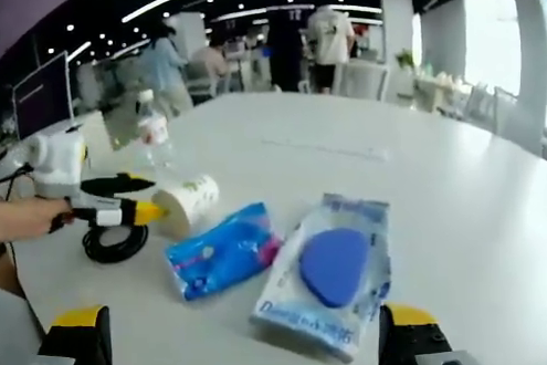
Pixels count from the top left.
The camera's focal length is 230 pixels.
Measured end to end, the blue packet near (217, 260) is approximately 11.9 cm.
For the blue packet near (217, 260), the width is 6.4 cm.
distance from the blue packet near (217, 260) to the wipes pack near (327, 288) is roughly 12.0 cm
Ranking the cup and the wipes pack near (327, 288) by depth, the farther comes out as the cup.
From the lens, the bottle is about 44.0 cm away.
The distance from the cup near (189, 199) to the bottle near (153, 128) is 24.0 cm.
